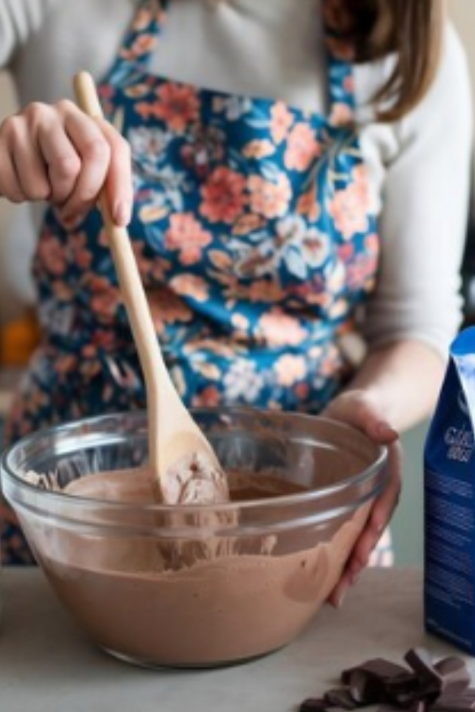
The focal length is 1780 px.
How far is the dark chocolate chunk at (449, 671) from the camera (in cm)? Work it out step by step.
Edge pixels: (447, 656), (459, 691)
True span: about 2.3 cm
Span in pixels = sqrt((459 - 447)^2 + (691 - 656)^2) = 37 px
Distance from the camera = focal length * true span / span in pixels = 1780 * 2.3 / 37 = 110.6 cm
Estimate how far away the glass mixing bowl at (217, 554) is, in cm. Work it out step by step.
Edge pixels: (0, 477), (385, 477)
True span: about 24.3 cm
Span in pixels = 385 - 0 = 385 px
Distance from the camera = focal length * true span / span in pixels = 1780 * 24.3 / 385 = 112.3 cm
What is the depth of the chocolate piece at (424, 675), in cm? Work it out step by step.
Edge pixels: (410, 648), (439, 694)
True span: about 3.3 cm
Span in pixels = sqrt((439 - 410)^2 + (694 - 648)^2) = 54 px
Distance from the camera = focal length * true span / span in pixels = 1780 * 3.3 / 54 = 108.8 cm
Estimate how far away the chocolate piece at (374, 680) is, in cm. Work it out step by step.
Edge pixels: (341, 682), (416, 678)
True span: about 4.6 cm
Span in pixels = sqrt((416 - 341)^2 + (682 - 678)^2) = 75 px
Distance from the camera = focal length * true span / span in pixels = 1780 * 4.6 / 75 = 109.2 cm
